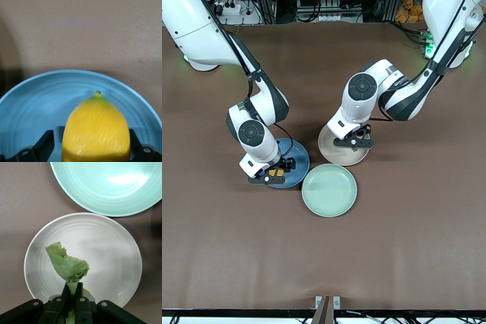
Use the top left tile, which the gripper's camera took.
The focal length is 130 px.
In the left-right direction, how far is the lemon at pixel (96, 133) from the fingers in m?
0.008 right
